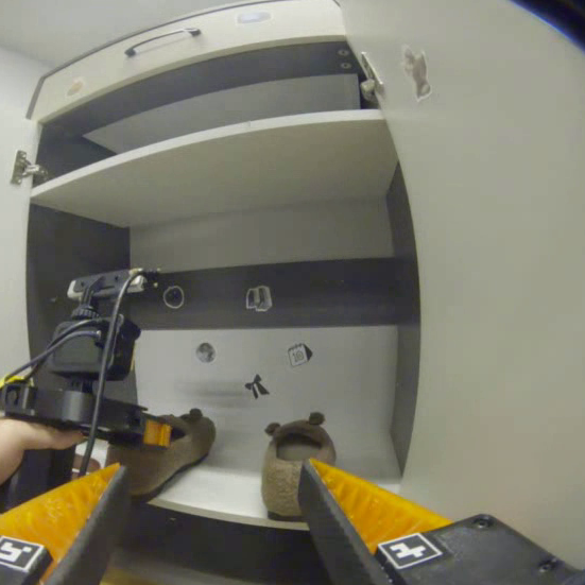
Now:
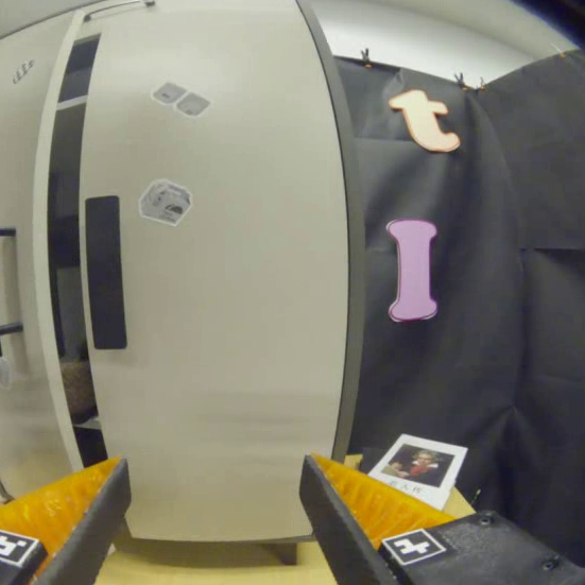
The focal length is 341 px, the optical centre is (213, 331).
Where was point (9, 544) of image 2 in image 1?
on the gripper
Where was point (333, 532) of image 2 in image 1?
on the gripper
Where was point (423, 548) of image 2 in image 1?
on the gripper
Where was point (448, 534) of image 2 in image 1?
on the gripper
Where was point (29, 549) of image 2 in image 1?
on the gripper
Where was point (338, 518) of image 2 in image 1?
on the gripper
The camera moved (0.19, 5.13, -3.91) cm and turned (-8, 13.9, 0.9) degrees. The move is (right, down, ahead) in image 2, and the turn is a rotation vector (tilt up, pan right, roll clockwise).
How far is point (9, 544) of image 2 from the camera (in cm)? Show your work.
In image 1: it moves with the camera, so can't triangulate
Estimated depth ≈ 6.2 cm
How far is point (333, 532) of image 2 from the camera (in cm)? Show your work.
In image 1: it moves with the camera, so can't triangulate
Estimated depth ≈ 9.2 cm
